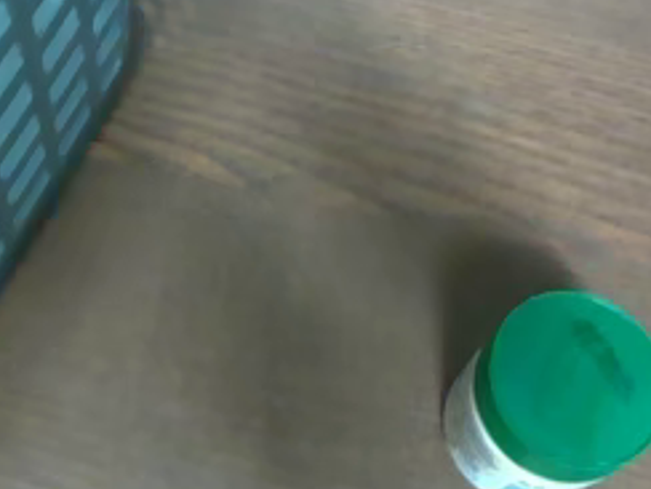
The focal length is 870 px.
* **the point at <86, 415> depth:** 380 millimetres
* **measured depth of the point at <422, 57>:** 471 millimetres
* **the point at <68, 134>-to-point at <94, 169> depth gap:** 60 millimetres
